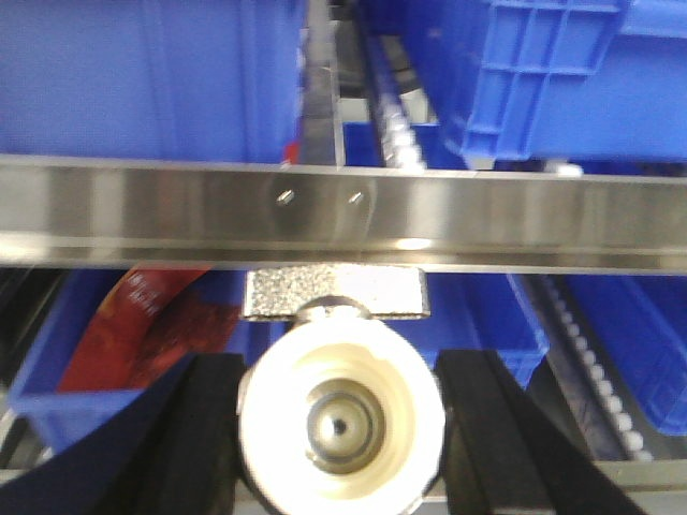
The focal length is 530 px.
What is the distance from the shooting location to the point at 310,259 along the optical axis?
17.13 inches

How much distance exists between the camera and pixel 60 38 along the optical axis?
1.126 feet

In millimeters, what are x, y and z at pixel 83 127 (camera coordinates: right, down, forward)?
(-175, -75, 380)

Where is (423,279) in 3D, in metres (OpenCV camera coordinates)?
(0.021, 0.010, 0.119)

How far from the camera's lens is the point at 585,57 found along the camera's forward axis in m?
0.400

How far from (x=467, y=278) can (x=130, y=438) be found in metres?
0.995

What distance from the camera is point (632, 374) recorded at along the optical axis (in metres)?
0.904

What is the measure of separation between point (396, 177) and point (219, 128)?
137 millimetres

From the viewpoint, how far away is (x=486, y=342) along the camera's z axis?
94.7cm

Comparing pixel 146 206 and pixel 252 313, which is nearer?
pixel 252 313

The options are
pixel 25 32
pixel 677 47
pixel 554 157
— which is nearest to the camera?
pixel 25 32

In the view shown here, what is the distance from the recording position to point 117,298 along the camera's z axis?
85.2 centimetres

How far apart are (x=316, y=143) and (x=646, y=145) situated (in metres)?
0.279

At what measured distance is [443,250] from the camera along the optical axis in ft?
1.461

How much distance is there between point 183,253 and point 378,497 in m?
0.362

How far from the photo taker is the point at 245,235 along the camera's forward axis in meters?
0.425

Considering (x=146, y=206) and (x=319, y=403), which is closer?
(x=319, y=403)
